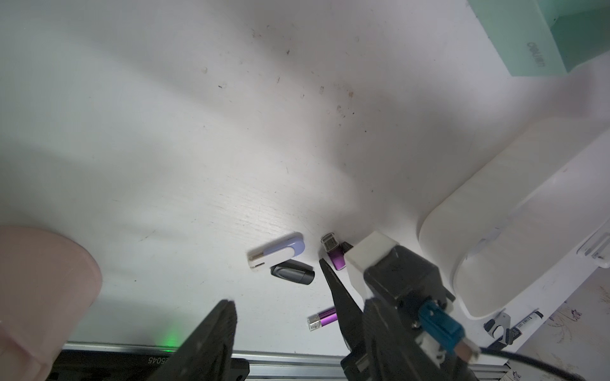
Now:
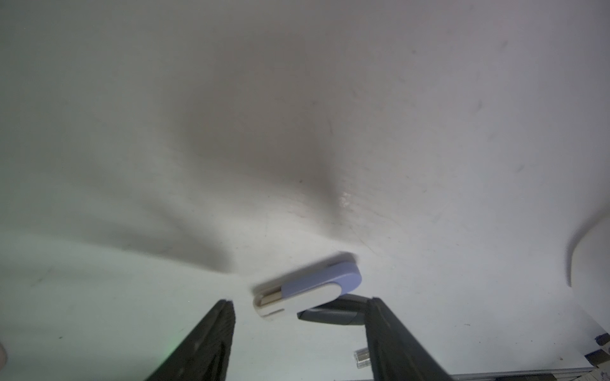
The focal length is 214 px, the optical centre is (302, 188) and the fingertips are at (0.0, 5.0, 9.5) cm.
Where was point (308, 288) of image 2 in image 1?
[277, 249]
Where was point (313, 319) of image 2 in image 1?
[280, 276]
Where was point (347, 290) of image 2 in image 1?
[297, 253]
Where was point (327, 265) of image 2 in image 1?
[287, 239]
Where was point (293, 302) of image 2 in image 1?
[269, 259]
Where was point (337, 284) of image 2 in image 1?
[292, 248]
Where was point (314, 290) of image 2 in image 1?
[280, 250]
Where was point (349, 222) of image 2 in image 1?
[297, 214]
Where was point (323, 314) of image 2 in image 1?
[285, 273]
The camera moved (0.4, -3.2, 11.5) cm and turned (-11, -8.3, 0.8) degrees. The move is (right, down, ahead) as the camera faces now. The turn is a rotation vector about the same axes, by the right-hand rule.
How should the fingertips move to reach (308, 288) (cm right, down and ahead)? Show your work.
In image 1: (277, 249)
Lens distortion: small
Corrected for the turn = (277, 249) rotated by (11, 8.3, -0.8) degrees = (309, 206)
Shift in y = 206 - 288 = -82 px
Pixels from centre = 206 - 188 = 18 px
Depth = (focal length * move down - pixels from centre * move ahead) / shift = (214 * (-3.2) - 18 * 11.5) / (-82) = (-684.8 - 207) / (-82) = -891.8 / (-82) = 10.9 cm
Right of the camera ≈ 0.3 cm
Down from the camera ≈ 4.8 cm
Offset = (right, down, depth) - fingertips = (0.3, 4.8, 10.9) - (0.0, 5.0, 9.5) = (0.3, -0.2, 1.4) cm
Would closing now pinch that exact spot? maybe
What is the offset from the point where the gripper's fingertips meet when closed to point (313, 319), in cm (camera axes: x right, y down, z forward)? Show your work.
In image 1: (280, 276)
Lens distortion: small
Corrected for the turn = (280, 276) rotated by (11, 8.3, -0.8) degrees = (312, 231)
Shift in y = 231 - 319 = -88 px
Pixels from centre = 231 - 188 = 43 px
Depth = (focal length * move down - pixels from centre * move ahead) / shift = (214 * (-3.2) - 43 * 11.5) / (-88) = (-684.8 - 494.5) / (-88) = -1179.3 / (-88) = 13.4 cm
Right of the camera ≈ 0.7 cm
Down from the camera ≈ 7.7 cm
Offset = (right, down, depth) - fingertips = (0.7, 7.7, 13.4) - (0.0, 5.0, 9.5) = (0.7, 2.7, 3.9) cm
Would closing now pinch that exact spot? no
